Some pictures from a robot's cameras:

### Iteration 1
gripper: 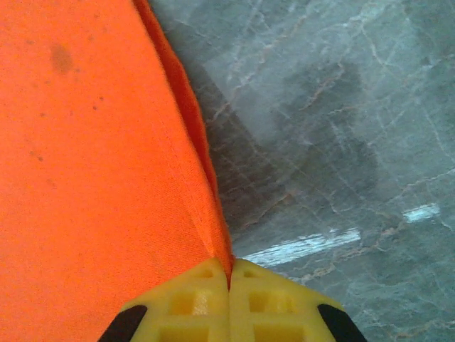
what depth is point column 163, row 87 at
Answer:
about 121 mm

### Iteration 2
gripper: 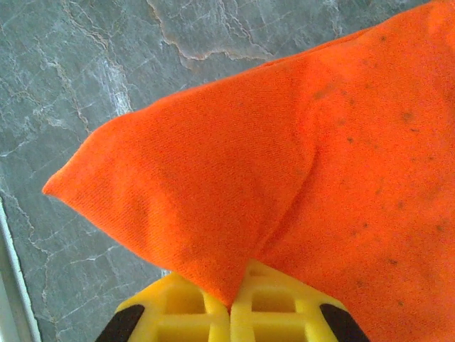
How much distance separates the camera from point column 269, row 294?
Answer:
about 71 mm

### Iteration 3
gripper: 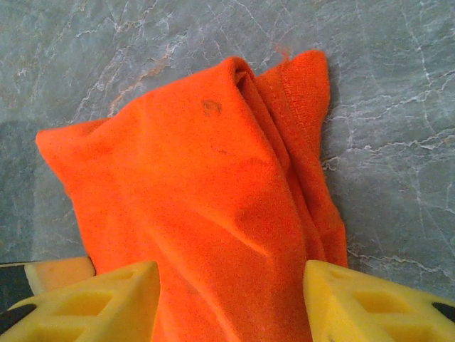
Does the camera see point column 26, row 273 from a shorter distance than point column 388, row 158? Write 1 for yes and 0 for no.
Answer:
0
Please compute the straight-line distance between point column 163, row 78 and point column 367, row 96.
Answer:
about 128 mm
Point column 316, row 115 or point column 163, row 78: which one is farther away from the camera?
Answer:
point column 163, row 78

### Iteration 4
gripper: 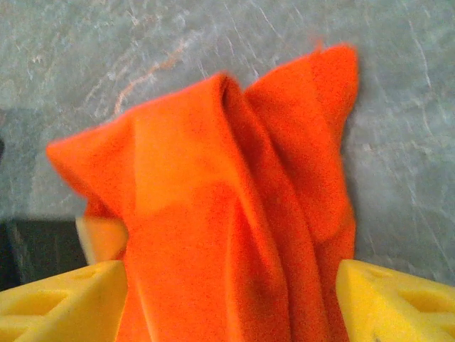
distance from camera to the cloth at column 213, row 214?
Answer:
about 149 mm
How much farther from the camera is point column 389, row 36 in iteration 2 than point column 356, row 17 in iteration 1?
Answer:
21 mm
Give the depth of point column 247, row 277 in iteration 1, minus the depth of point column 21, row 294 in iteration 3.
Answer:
-78 mm
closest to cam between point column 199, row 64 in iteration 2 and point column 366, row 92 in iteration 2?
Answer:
point column 366, row 92 in iteration 2
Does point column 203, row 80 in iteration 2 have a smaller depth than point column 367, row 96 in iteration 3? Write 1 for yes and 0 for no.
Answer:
0
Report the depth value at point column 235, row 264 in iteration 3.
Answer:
about 123 mm
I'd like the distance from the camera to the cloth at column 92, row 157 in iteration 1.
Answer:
about 145 mm
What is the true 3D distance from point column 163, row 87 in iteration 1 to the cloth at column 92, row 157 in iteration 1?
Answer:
about 57 mm
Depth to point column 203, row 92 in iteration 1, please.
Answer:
about 124 mm
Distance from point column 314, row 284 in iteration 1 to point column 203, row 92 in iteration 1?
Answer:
about 104 mm
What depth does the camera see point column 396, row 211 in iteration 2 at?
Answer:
about 127 mm
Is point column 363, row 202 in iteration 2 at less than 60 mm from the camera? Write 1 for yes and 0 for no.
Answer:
0
